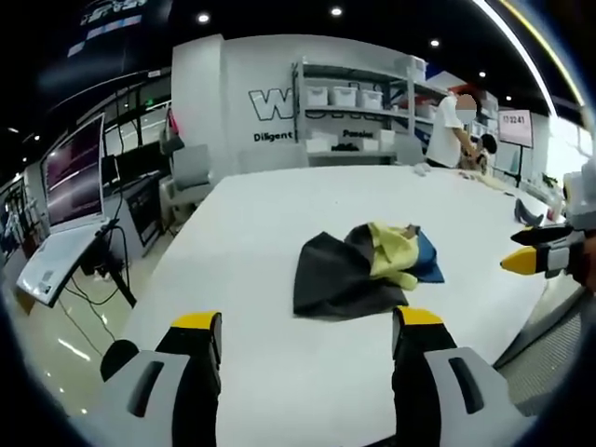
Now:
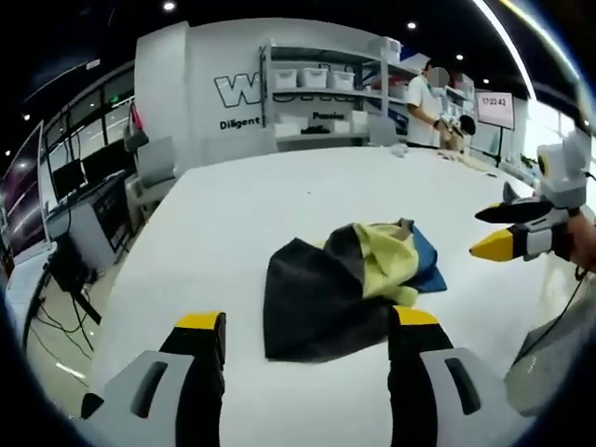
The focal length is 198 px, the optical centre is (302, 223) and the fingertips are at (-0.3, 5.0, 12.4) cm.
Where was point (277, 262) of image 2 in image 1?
[309, 248]
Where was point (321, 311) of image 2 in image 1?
[339, 282]
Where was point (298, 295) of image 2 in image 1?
[322, 271]
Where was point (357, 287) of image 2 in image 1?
[367, 267]
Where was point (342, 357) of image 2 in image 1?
[354, 319]
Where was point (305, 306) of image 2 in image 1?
[327, 279]
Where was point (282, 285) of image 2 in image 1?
[311, 263]
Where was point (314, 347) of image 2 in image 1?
[331, 309]
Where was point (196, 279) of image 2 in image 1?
[237, 260]
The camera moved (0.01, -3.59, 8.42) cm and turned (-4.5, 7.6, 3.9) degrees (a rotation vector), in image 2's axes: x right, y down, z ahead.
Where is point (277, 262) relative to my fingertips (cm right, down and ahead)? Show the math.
Match in image 1: (309, 248)
Lens distortion: small
Without the rotation = (309, 248) rotated by (4.5, -7.6, -3.9) degrees = (284, 233)
Disparity in y = 233 - 262 = -29 px
Pixels from centre = 233 - 223 = 10 px
Depth = (focal length × move down - pixels from centre × move ahead) / disparity = (198 × (-3.59) - 10 × 8.42) / (-29) = (-710.82 - 84.2) / (-29) = -795.02 / (-29) = 27.4 cm
Right of the camera = (x - centre x) × depth / focal length = (277 - 302) × 27.4 / 198 = -3.5 cm
Down from the camera = (y - centre y) × depth / focal length = (262 - 223) × 27.4 / 198 = 5.4 cm
From the fingertips = (right, down, depth) - fingertips = (-3.5, 5.4, 27.4) - (-0.3, 5.0, 12.4) = (-3.2, 0.4, 15.0) cm
Between the fingers? no
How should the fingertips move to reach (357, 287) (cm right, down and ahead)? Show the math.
Match in image 1: (367, 267)
Lens distortion: small
Without the rotation = (367, 267) rotated by (4.5, -7.6, -3.9) degrees = (340, 246)
Disparity in y = 246 - 287 = -41 px
Pixels from centre = 246 - 223 = 23 px
Depth = (focal length × move down - pixels from centre × move ahead) / disparity = (198 × (-3.59) - 23 × 8.42) / (-41) = (-710.82 - 193.66) / (-41) = -904.48 / (-41) = 22.1 cm
Right of the camera ≈ 6.5 cm
Down from the camera ≈ 7.6 cm
From the fingertips = (right, down, depth) - fingertips = (6.5, 7.6, 22.1) - (-0.3, 5.0, 12.4) = (6.8, 2.6, 9.7) cm
Between the fingers? no
